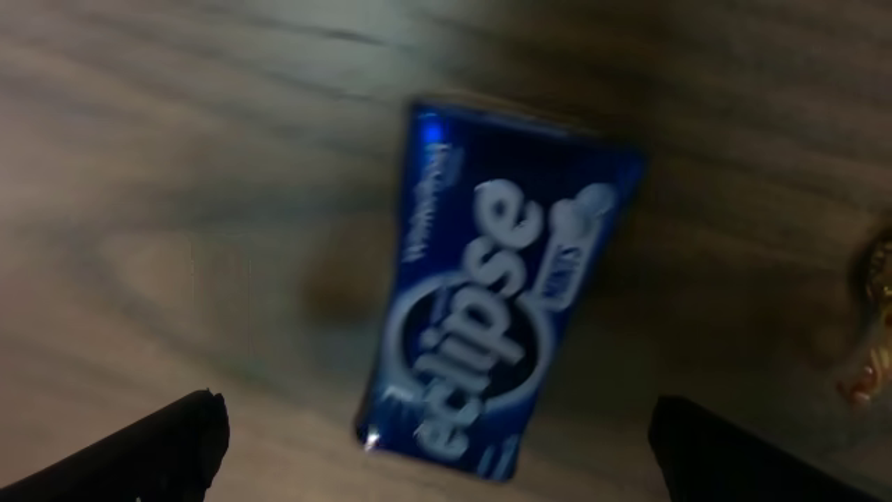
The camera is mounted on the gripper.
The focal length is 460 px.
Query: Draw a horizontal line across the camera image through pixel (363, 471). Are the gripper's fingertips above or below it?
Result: Above
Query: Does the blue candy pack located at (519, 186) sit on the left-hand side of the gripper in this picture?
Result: No
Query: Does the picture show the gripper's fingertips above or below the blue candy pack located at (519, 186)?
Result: Below
